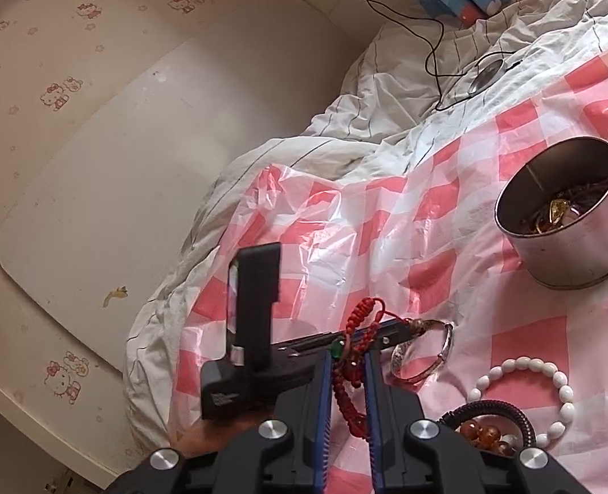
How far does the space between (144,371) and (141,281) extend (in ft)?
1.00

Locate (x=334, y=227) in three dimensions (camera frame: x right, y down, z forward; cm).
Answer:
(4.2, -2.8, 49.3)

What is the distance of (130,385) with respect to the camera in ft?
1.67

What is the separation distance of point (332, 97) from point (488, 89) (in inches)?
25.35

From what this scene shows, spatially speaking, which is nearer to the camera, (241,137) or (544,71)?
(544,71)

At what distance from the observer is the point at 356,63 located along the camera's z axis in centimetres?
95.5

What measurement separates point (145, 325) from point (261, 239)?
0.918 feet

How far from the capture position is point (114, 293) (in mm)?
718

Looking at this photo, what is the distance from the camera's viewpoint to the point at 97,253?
0.72 meters

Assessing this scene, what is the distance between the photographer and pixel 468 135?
41.2 centimetres

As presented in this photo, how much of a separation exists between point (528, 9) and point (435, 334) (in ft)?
2.58

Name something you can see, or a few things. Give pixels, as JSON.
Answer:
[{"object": "red braided cord bracelet", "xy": [349, 384]}]

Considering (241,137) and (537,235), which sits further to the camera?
(241,137)

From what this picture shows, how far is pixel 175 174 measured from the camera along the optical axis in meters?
0.83

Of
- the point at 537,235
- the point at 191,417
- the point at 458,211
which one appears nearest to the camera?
the point at 537,235

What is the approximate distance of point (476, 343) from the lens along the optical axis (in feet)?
0.69

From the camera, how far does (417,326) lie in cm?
27.9

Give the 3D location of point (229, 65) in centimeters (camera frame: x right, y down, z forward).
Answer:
(-23.7, -55.1, 95.3)
